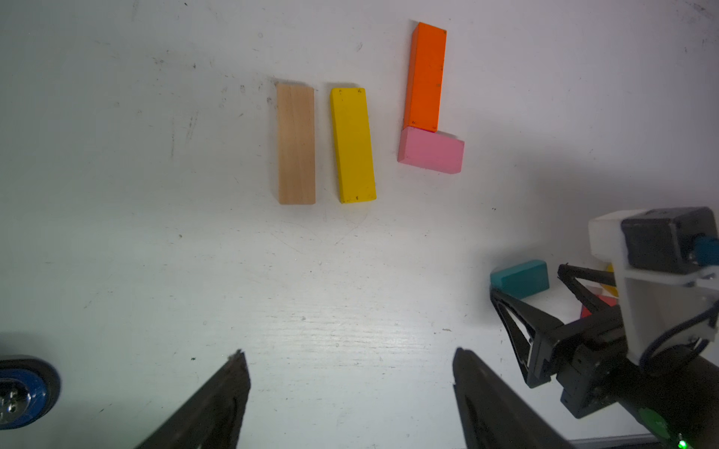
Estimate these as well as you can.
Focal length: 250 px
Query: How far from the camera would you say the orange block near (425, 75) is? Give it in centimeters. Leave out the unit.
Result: 22.5
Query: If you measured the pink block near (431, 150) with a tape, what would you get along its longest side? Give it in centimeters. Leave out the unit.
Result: 6.1
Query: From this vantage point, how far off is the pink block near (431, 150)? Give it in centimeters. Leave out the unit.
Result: 22.6
